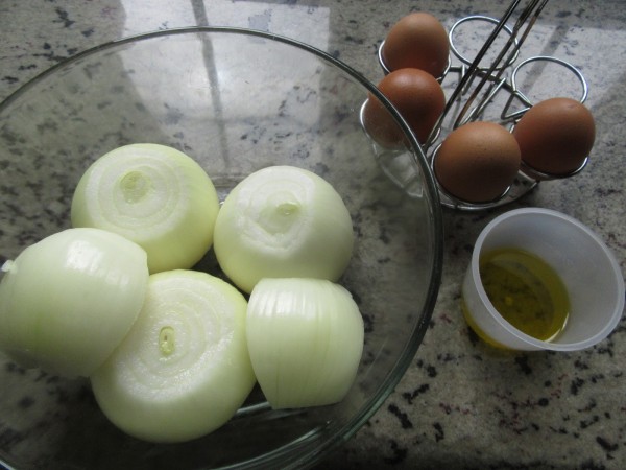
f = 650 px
distance from camera to the egg at (477, 162) ... 0.33 m
depth at the peeled white onion at (178, 361) ... 0.29 m
the peeled white onion at (178, 361) real width ... 0.08 m
the brown egg at (407, 103) measured width ... 0.05 m
width across the clear plastic cup at (569, 264) ... 0.08 m
the egg at (477, 162) span across ... 0.05 m
